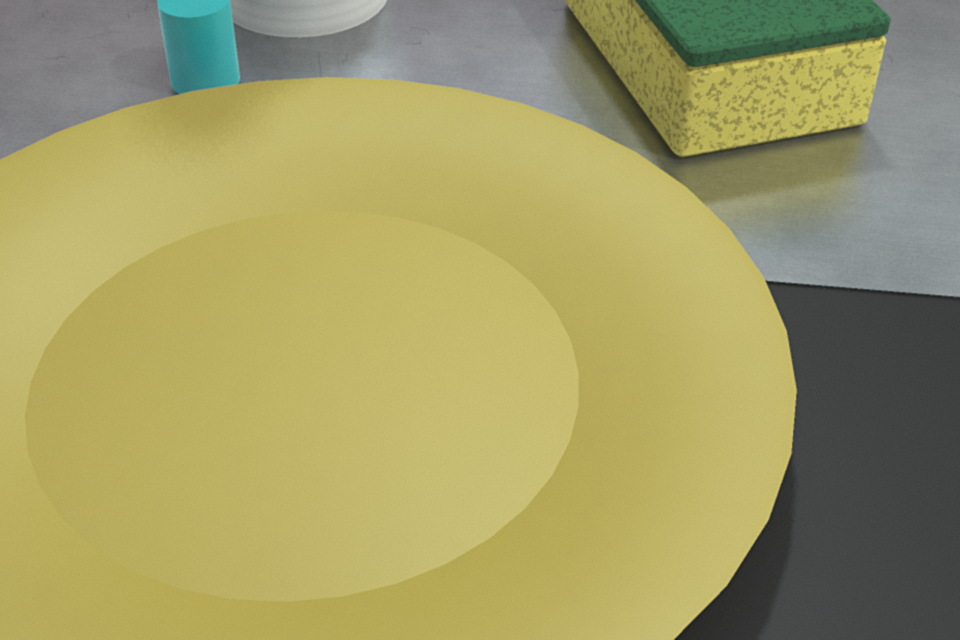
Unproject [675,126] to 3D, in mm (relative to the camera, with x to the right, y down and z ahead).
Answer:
(58, -58, 404)

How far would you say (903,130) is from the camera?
0.42m

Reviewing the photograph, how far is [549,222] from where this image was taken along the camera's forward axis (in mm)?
371

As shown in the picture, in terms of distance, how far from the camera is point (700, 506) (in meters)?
0.29

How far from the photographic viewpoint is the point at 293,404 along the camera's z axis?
0.33 m

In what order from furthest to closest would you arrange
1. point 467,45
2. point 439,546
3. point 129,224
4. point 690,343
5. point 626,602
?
point 467,45 > point 129,224 > point 690,343 > point 439,546 > point 626,602

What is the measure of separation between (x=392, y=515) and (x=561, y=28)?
8.86 inches

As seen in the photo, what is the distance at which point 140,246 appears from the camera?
0.37 meters

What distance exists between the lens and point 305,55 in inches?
17.84

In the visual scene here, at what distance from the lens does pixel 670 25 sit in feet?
1.30

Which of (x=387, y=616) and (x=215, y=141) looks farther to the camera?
(x=215, y=141)

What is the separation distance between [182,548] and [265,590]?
0.87 inches

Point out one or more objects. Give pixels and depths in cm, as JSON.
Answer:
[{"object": "cap", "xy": [199, 44], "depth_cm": 42.0}]

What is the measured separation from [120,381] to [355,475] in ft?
0.22

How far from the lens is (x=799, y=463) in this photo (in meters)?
0.32

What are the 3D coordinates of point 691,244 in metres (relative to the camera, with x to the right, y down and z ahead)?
(0.056, -0.020, 0.356)

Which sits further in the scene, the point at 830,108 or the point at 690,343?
the point at 830,108

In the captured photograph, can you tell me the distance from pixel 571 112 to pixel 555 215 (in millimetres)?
68
